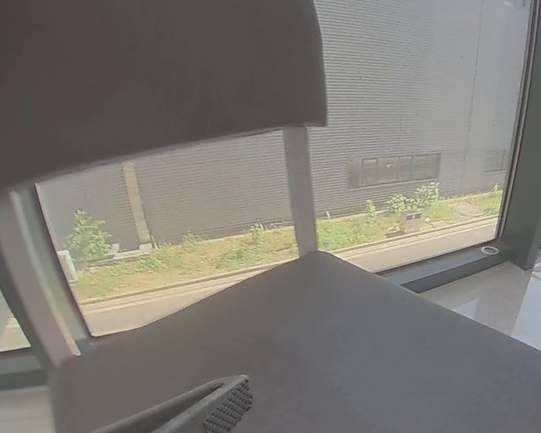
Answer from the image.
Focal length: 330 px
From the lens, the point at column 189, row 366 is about 286mm away.
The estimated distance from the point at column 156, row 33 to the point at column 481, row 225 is 1208mm.
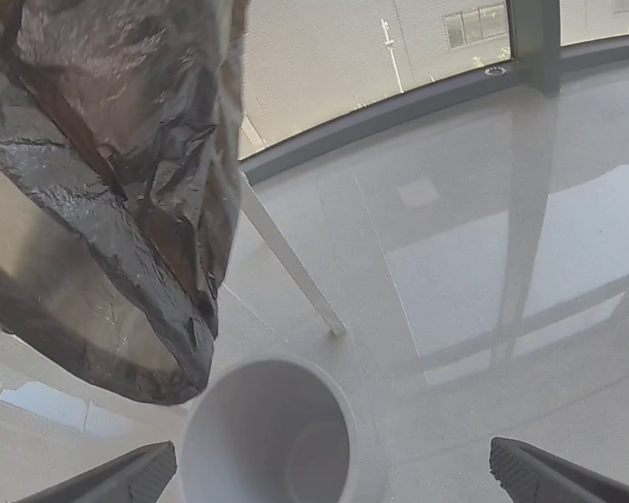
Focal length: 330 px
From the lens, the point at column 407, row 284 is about 642mm away.
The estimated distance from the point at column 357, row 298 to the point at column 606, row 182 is 634mm.
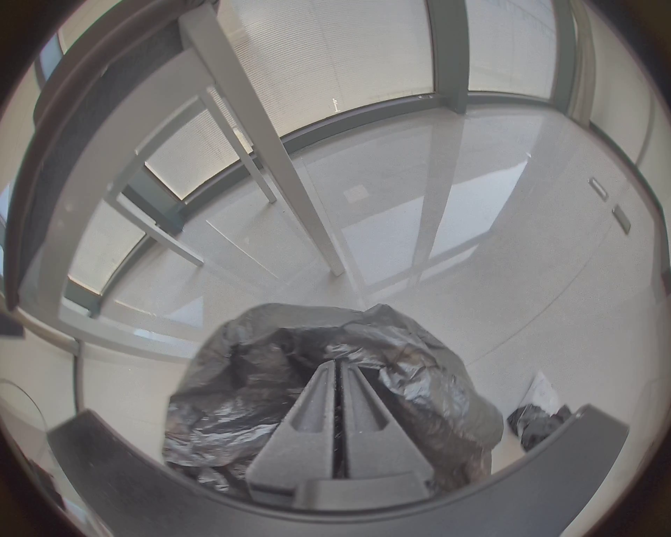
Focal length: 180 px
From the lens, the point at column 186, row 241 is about 647mm away.
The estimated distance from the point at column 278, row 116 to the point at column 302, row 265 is 694mm.
